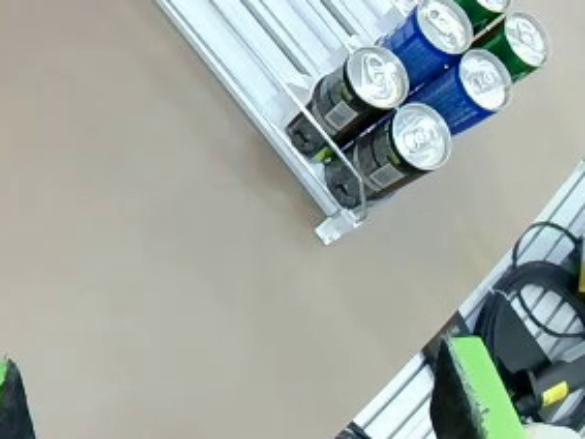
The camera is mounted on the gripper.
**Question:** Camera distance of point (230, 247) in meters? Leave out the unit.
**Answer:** 0.601

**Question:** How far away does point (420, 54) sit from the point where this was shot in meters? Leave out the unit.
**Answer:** 0.574

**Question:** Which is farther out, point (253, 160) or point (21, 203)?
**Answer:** point (253, 160)

